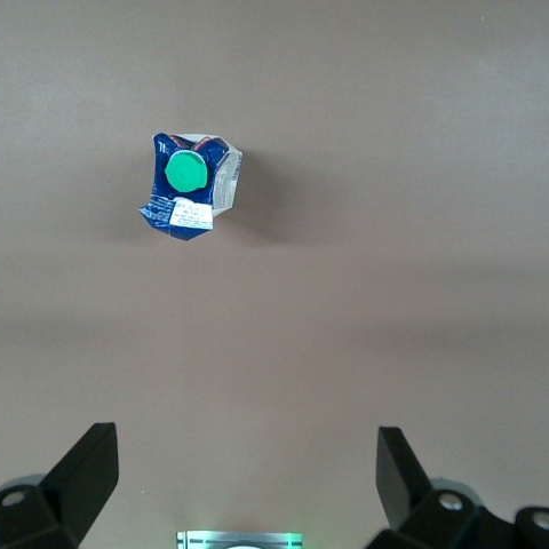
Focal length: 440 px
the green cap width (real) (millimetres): 34
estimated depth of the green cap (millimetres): 354
